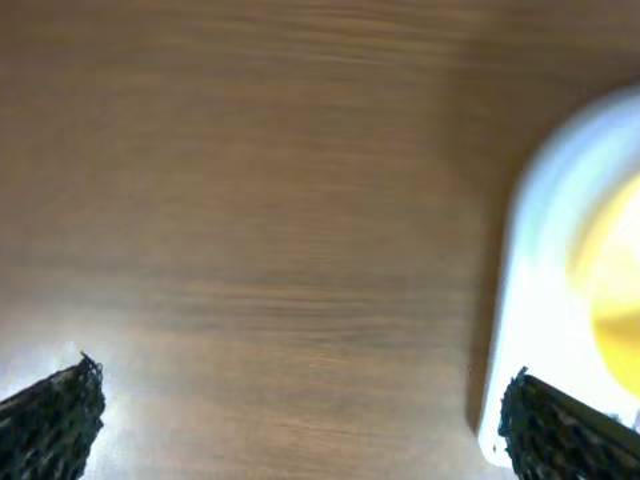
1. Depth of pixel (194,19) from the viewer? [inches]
Its depth is about 9.8 in.
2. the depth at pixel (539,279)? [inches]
About 9.1 in from the camera.
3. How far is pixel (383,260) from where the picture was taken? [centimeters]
Depth: 26.5 cm.
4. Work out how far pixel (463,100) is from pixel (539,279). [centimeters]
Estimated: 10.7 cm.
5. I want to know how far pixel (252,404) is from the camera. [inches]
The camera is 11.2 in from pixel (252,404).
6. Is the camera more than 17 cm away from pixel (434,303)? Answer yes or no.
Yes.
